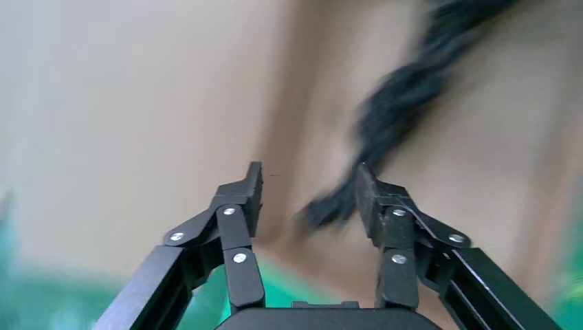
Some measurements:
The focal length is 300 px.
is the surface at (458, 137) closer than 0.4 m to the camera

yes

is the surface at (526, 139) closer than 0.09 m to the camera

no

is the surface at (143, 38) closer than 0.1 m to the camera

no

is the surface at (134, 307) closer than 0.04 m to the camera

no

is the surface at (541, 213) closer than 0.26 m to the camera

yes

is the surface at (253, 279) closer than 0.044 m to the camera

no

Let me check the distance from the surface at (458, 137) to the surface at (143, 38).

0.273 m

